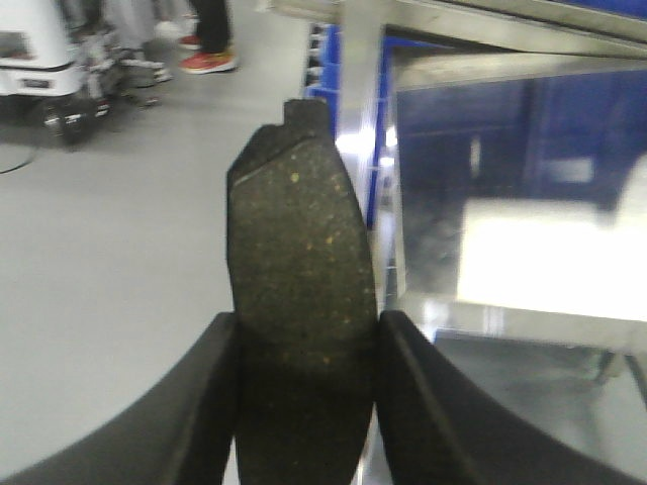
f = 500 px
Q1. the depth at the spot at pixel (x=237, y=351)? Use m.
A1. Estimated at 0.107 m.

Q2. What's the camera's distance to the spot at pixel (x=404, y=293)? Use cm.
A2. Its depth is about 40.9 cm.

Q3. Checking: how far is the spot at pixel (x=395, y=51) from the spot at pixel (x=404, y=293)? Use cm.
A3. I get 50.4 cm.

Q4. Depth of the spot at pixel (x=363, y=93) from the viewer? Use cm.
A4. I'd estimate 85.5 cm.

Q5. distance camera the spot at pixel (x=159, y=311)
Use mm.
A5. Roughly 1418 mm from the viewpoint.

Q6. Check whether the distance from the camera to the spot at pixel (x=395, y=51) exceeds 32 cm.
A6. yes

